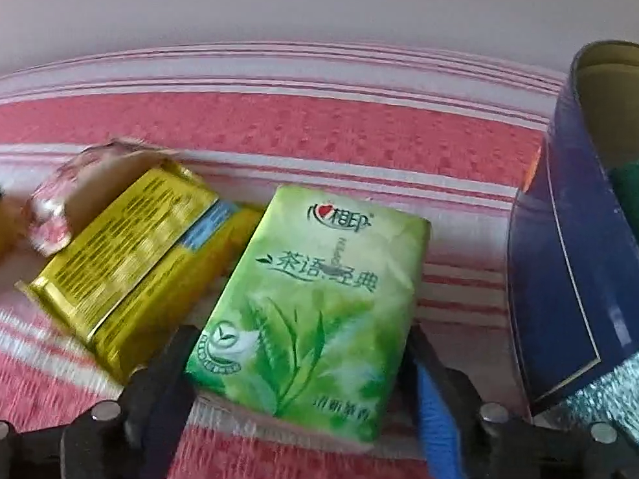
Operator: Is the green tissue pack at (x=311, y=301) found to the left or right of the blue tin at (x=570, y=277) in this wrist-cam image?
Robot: left
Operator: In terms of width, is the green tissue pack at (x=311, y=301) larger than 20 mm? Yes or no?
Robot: yes
